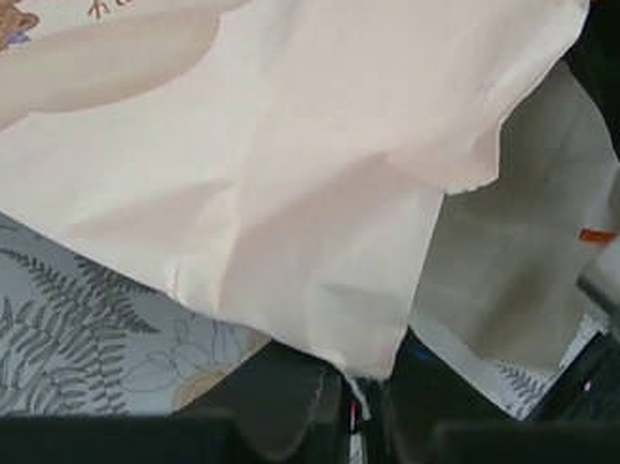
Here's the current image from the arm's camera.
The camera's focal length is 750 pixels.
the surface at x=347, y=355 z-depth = 10 cm
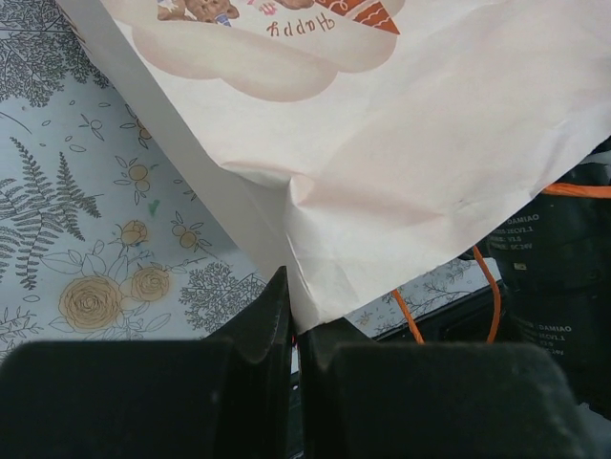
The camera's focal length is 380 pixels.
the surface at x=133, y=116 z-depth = 27 cm
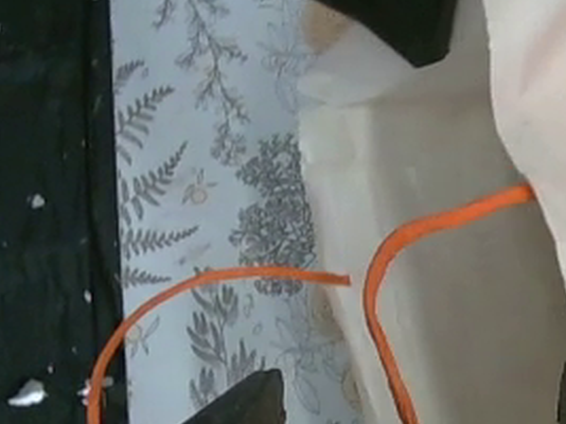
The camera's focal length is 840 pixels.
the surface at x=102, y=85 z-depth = 44 cm
